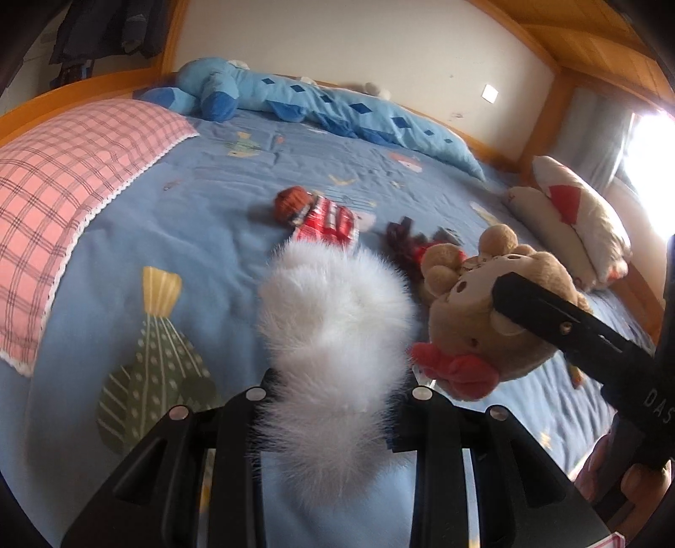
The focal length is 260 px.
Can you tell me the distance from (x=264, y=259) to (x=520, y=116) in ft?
5.536

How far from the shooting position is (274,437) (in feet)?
0.222

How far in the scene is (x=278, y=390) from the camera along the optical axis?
8.3 centimetres

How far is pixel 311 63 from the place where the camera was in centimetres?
79.9

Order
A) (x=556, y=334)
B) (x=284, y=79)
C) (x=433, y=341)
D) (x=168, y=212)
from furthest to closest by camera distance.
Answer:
(x=284, y=79)
(x=168, y=212)
(x=433, y=341)
(x=556, y=334)

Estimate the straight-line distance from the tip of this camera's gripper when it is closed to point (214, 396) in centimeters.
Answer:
10.5

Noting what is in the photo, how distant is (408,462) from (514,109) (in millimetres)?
1714

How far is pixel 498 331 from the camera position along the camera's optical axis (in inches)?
3.85

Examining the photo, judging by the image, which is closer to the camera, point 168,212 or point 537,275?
point 537,275

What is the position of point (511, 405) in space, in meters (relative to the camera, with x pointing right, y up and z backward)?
(0.189, -0.135, -0.213)

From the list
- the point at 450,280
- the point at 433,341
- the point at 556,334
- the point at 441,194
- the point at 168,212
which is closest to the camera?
the point at 556,334

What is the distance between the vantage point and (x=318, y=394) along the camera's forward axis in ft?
0.265

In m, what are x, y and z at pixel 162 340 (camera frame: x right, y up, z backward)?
(-0.139, -0.047, -0.166)

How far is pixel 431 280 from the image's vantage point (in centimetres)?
16.8

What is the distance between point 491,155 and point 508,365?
5.109 ft

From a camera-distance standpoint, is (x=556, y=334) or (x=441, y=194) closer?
(x=556, y=334)

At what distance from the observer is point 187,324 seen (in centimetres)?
18.6

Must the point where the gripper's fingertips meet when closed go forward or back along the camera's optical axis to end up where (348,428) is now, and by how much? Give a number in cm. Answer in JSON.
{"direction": "back", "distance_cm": 5.7}

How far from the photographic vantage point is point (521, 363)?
0.091m

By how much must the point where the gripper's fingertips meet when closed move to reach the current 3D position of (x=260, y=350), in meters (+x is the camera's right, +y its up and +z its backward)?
(-0.062, -0.020, -0.065)

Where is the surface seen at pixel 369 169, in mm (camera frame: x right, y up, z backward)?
(82, 303, -650)

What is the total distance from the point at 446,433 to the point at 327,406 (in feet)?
0.128

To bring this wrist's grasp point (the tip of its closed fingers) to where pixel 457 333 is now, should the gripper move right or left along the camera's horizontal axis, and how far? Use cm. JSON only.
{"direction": "right", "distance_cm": 5.7}

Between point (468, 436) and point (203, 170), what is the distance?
509 mm

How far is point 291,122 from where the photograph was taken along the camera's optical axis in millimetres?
814

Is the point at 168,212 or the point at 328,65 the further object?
the point at 328,65

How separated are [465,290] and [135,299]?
0.250 meters
